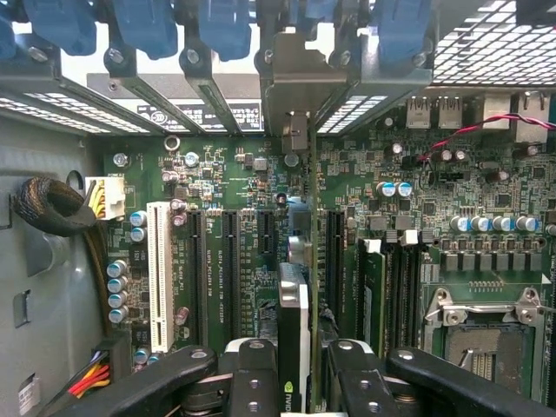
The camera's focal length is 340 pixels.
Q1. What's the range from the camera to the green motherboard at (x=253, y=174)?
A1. approximately 20.2 centimetres

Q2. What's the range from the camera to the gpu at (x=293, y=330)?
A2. approximately 13.1 centimetres

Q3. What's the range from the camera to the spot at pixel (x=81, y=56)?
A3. approximately 9.0 centimetres

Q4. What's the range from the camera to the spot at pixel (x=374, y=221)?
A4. approximately 20.2 centimetres

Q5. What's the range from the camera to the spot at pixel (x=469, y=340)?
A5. approximately 21.0 centimetres

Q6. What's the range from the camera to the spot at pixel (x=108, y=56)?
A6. approximately 8.9 centimetres

